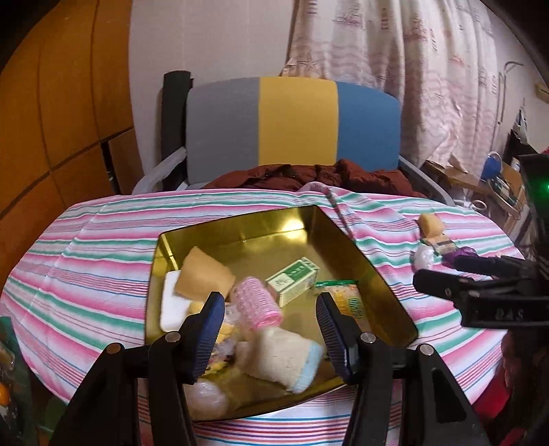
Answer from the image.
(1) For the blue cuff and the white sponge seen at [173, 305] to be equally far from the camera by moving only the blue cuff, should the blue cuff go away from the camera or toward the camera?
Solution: away from the camera
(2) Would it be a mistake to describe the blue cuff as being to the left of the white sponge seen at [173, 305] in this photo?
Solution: yes
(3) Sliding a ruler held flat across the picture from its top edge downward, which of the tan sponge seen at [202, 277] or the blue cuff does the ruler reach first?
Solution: the tan sponge
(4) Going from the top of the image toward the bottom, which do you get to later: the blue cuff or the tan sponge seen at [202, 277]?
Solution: the blue cuff
